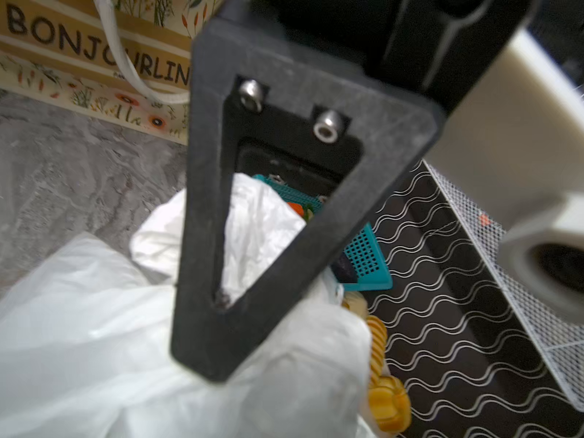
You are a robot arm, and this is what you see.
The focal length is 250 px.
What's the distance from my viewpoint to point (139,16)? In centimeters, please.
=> Close to 30.3 centimeters.
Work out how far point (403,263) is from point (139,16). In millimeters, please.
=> Looks like 622 millimeters.
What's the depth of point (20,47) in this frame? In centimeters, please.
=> Approximately 27.8 centimeters.
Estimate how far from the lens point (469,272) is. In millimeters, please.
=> I'd say 478 millimeters.
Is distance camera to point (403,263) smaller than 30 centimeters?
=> No
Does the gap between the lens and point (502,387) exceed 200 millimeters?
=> Yes
